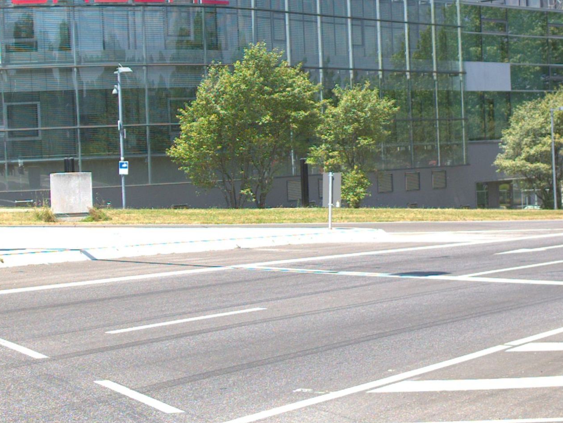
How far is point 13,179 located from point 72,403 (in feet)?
149

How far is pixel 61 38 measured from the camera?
5471 cm

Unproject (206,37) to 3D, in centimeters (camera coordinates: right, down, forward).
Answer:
(-281, -649, 5743)

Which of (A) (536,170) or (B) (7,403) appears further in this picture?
(A) (536,170)

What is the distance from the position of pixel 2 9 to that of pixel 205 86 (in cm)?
830

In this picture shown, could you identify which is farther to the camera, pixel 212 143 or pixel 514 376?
pixel 212 143

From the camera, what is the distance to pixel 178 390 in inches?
430

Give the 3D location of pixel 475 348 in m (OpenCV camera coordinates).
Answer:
(1.70, 1.20, 13.54)

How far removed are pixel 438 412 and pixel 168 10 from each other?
155 ft

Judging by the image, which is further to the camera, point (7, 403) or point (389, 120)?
point (389, 120)

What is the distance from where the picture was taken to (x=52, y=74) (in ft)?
180

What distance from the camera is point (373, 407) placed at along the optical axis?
33.7 feet

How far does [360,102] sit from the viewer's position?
183ft

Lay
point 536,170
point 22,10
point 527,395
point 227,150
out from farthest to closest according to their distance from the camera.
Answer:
point 536,170
point 22,10
point 227,150
point 527,395

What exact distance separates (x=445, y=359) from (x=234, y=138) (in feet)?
129

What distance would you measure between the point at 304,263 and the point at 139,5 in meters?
32.0

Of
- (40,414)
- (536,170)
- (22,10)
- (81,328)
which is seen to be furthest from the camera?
(536,170)

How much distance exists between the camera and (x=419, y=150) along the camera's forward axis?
69.9 m

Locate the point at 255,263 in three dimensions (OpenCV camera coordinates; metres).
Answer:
(-0.42, 0.82, 24.17)

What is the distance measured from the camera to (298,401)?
10.4 m

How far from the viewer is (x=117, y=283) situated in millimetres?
20247

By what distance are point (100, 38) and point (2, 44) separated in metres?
3.60

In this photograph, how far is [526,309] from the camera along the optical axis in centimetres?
1748
